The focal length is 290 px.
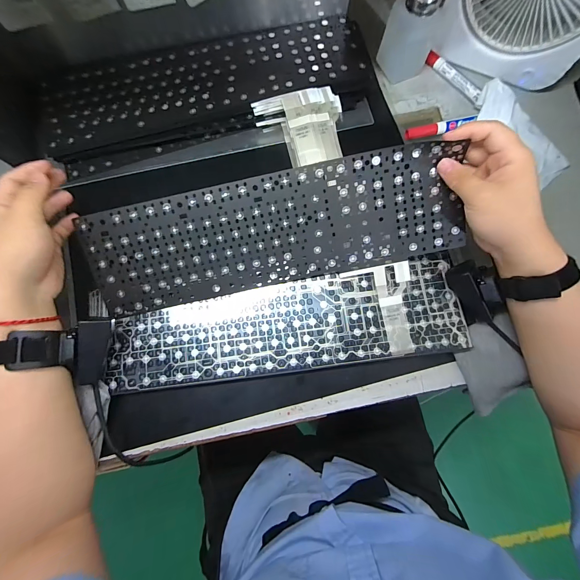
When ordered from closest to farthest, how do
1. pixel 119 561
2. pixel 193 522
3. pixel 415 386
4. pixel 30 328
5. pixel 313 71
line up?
pixel 30 328, pixel 415 386, pixel 313 71, pixel 119 561, pixel 193 522

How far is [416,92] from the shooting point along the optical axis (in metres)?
0.435

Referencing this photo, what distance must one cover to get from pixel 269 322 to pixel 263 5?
1.480 ft

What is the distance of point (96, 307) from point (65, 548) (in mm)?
239

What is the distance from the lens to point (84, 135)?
388mm

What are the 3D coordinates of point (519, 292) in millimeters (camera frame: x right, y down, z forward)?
(237, 3, 296)

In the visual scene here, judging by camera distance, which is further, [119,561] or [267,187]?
[119,561]

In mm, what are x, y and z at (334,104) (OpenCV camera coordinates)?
(60, -249, 387)

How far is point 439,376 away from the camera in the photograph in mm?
348

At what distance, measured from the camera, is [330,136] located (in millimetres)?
379

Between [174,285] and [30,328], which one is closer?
[30,328]

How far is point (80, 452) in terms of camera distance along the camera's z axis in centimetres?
30.2

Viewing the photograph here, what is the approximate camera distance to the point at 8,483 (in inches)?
9.87

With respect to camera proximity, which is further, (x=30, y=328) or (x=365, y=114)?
(x=365, y=114)

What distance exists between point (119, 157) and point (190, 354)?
300 mm

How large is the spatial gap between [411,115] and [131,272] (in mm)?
447

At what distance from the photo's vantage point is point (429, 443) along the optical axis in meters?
0.577

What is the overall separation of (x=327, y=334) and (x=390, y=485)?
13.51 inches

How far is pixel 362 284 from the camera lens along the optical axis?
0.356 meters

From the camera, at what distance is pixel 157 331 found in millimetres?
346

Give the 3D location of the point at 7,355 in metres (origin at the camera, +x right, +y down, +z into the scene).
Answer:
(-0.257, 0.060, 0.262)

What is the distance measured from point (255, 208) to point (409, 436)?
0.541m

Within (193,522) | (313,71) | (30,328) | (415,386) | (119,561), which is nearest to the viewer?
(30,328)
